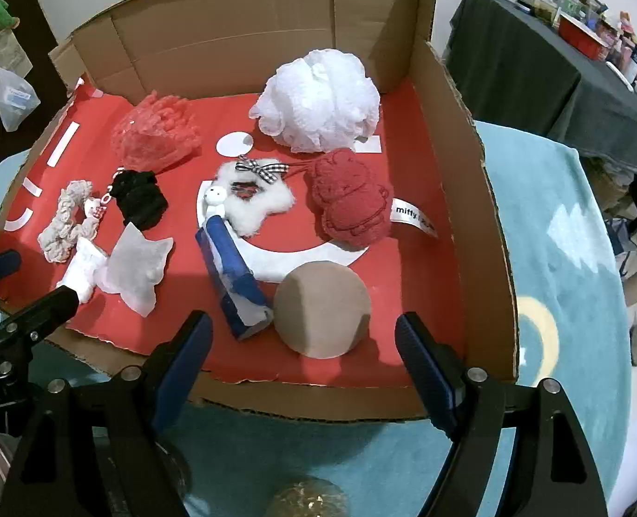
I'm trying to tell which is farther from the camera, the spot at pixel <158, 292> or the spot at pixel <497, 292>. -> the spot at pixel <158, 292>
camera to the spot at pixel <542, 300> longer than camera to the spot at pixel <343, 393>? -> yep
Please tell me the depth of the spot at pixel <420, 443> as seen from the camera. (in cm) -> 12.8 centimetres
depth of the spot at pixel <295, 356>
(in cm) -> 14.7 centimetres
